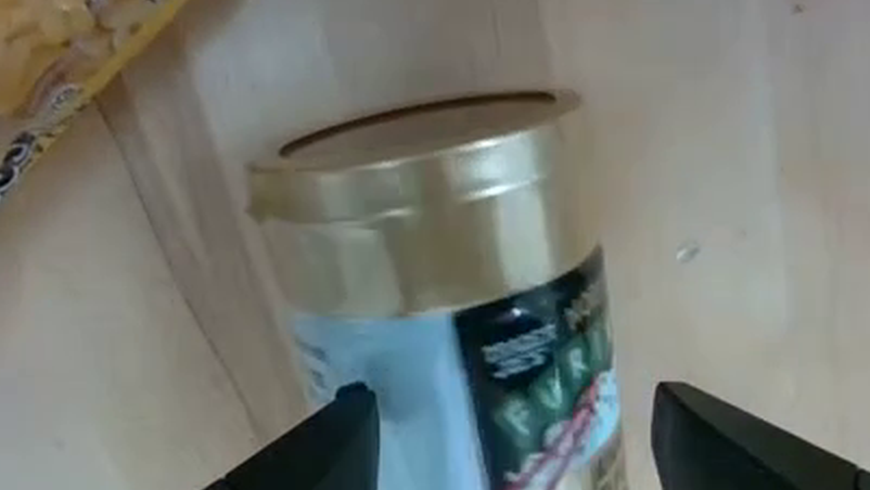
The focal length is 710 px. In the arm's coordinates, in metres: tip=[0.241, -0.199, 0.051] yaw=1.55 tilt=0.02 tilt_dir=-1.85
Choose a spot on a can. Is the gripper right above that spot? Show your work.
Can: pixel (450, 458)
Going straight down, the gripper lands at: (529, 411)
Offset right in the image ≈ -0.013 m
Offset up in the image ≈ -0.008 m
Image right, in the arm's axes = (cos(yaw), sin(yaw)) = (cos(1.55), sin(1.55)) = (0.021, 1.000)
Image up, in the arm's axes = (-sin(yaw), cos(yaw)) = (-1.000, 0.021)
Move = offset right × image right + offset up × image up = -0.013 × (0.021, 1.000) + (-0.008) × (-1.000, 0.021) = (0.008, -0.013) m
Target = tip + move = (0.241, -0.199) + (0.008, -0.013) = (0.249, -0.212) m
Distance to move = √(0.008² + (-0.013)²) = 0.015 m
Lined up (within 0.02 m)? 0.015 < 0.02, so yes
